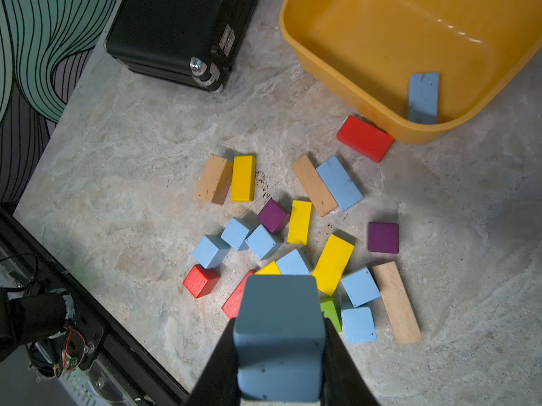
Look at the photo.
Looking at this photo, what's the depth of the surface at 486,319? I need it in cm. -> That's 22.3 centimetres.
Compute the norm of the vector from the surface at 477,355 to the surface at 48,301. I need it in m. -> My estimate is 0.564 metres.
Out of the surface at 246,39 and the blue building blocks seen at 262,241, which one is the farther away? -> It's the surface at 246,39.
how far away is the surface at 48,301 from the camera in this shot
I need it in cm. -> 36.2 centimetres, roughly.
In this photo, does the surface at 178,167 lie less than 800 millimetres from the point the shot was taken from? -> yep
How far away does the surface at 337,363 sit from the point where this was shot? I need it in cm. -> Looks like 7.0 centimetres.
